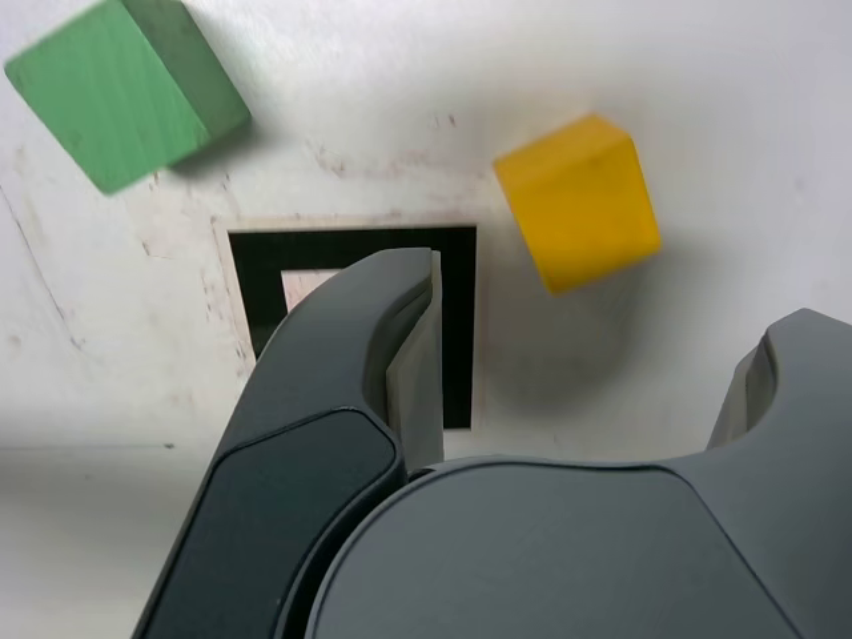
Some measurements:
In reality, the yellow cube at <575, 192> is 3.9 centimeters wide.
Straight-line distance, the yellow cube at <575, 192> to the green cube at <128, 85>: 13.2 centimeters.
